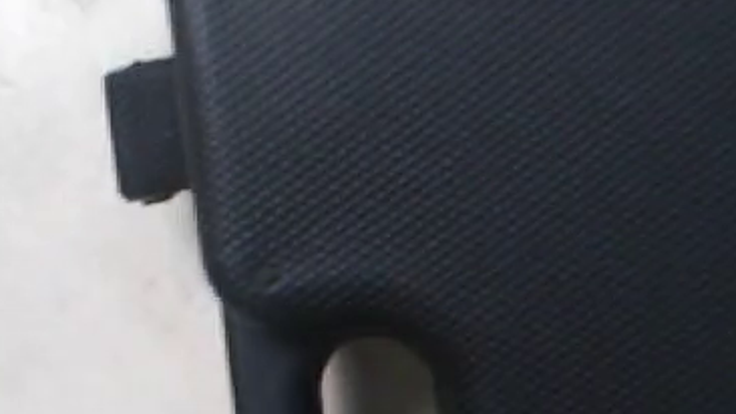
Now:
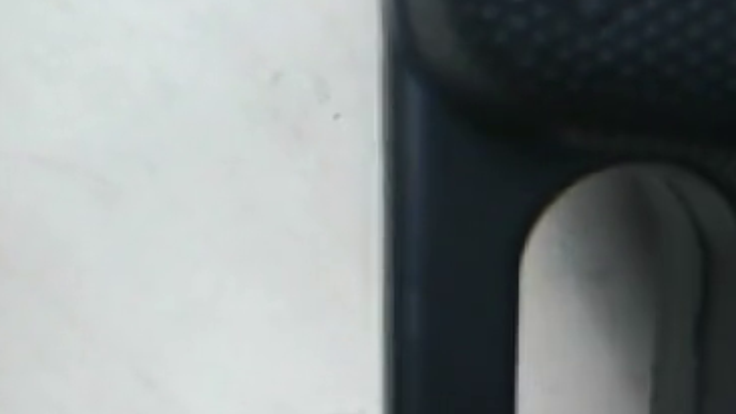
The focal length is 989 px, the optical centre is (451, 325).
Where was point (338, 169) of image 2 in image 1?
[202, 353]
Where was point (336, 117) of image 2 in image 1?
[198, 311]
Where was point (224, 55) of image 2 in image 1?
[103, 269]
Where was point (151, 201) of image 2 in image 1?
[50, 392]
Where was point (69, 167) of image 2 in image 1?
out of view
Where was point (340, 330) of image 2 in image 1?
out of view
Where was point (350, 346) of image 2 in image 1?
out of view
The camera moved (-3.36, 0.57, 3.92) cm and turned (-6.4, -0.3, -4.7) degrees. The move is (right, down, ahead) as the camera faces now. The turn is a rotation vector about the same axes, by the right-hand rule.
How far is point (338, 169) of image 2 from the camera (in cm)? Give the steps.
Same point in image 1: (202, 353)
Lens distortion: small
With the camera's turn undone = (202, 353) rotated by (6.4, 0.3, 4.7) degrees = (210, 222)
Parallax in x = 210 - 338 = -128 px
Pixels from centre = 210 - 451 = -241 px
Depth = (focal length * move right - pixels from centre * move ahead) / parallax = (989 * (-3.36) - (-241) * 3.92) / (-128) = (-3323.04 - (-944.72)) / (-128) = -2378.32 / (-128) = 18.6 cm
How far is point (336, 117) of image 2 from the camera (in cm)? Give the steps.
Same point in image 1: (198, 311)
Lens distortion: small
With the camera's turn undone = (198, 311) rotated by (6.4, 0.3, 4.7) degrees = (208, 179)
Parallax in x = 208 - 336 = -128 px
Pixels from centre = 208 - 451 = -243 px
Depth = (focal length * move right - pixels from centre * move ahead) / parallax = (989 * (-3.36) - (-243) * 3.92) / (-128) = (-3323.04 - (-952.56)) / (-128) = -2370.48 / (-128) = 18.5 cm
